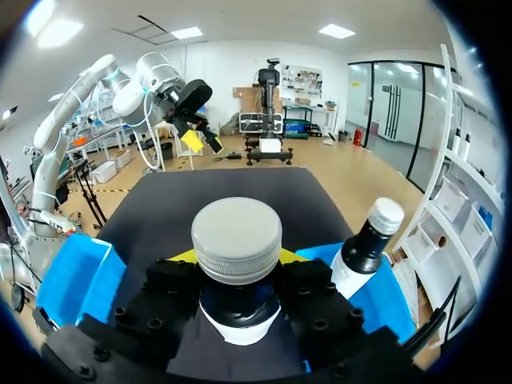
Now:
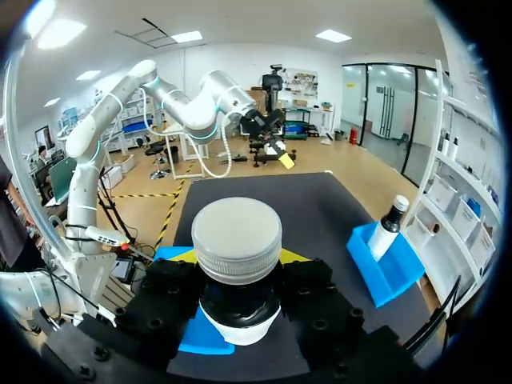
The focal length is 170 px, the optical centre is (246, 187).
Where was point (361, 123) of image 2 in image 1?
[366, 124]
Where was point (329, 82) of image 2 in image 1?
[334, 81]
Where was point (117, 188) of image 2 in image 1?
[110, 182]
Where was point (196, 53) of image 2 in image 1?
[198, 49]
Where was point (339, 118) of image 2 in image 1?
[344, 119]
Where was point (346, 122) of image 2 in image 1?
[351, 123]
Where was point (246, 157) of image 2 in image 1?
[241, 154]
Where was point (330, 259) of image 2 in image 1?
hidden
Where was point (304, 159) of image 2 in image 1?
[303, 159]
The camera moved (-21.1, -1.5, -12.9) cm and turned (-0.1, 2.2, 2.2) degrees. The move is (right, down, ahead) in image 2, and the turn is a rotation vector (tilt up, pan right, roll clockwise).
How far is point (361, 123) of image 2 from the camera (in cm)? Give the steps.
In image 1: (366, 124)
Lens distortion: too large to triangulate
Depth by eye ~ 345.4 cm
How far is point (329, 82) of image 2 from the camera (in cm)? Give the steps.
In image 1: (334, 81)
Lens distortion: too large to triangulate
Depth by eye ~ 366.1 cm
